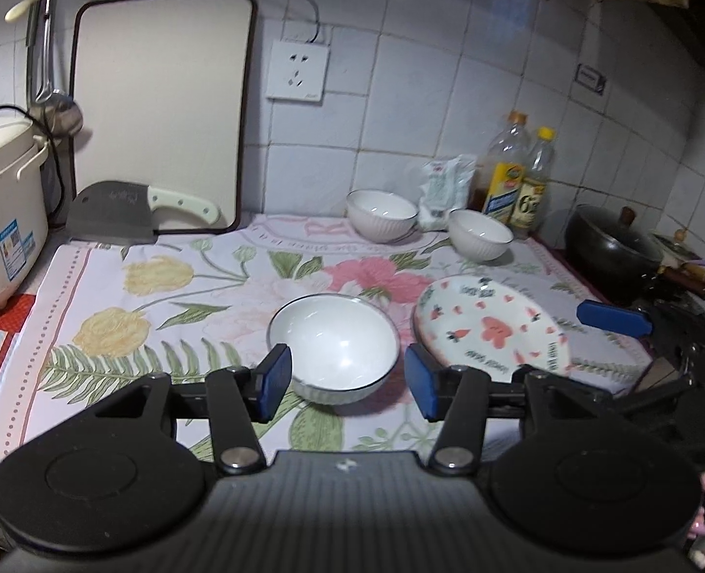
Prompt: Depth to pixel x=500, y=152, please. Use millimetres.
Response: 620 millimetres or so.

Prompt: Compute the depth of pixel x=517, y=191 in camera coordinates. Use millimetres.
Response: It's about 658 millimetres away.

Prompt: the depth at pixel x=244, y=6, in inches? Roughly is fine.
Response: 15 inches, roughly.

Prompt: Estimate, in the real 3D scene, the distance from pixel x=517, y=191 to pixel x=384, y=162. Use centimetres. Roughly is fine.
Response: Straight line: 28 centimetres.

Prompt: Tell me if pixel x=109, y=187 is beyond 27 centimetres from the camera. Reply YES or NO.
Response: YES.

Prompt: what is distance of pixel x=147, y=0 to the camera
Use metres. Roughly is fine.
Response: Roughly 0.32 metres.

